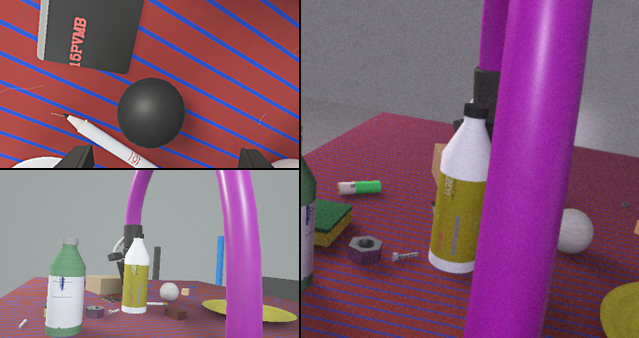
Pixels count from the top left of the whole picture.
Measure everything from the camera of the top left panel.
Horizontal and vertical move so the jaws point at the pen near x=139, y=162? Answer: Left 20 millimetres, down 51 millimetres
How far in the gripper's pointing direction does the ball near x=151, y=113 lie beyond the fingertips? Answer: ~16 millimetres
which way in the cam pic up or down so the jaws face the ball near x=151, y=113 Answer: Up
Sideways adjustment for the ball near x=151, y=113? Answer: Left 8 millimetres
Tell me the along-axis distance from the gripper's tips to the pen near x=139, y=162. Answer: ~42 millimetres
